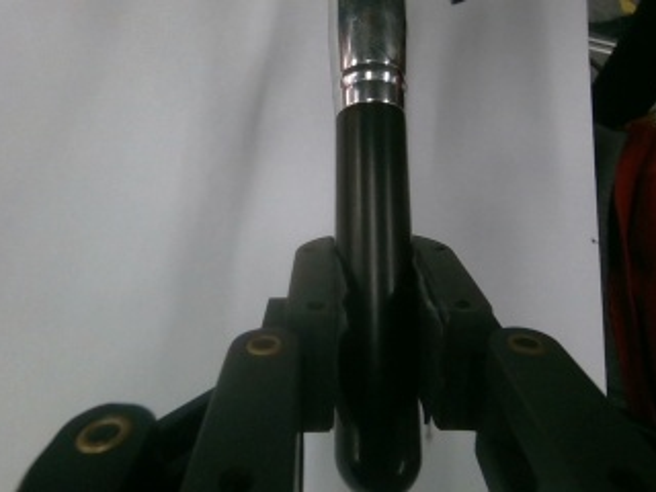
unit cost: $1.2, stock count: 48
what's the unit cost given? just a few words $1.2 per unit
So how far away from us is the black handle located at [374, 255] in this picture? approximately 8.4 cm
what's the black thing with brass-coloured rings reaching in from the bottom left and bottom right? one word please gripper
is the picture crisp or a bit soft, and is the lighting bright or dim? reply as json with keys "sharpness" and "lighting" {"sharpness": "a bit soft", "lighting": "dim"}
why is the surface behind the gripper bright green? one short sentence it isn't green, it's a plain whitish grey.
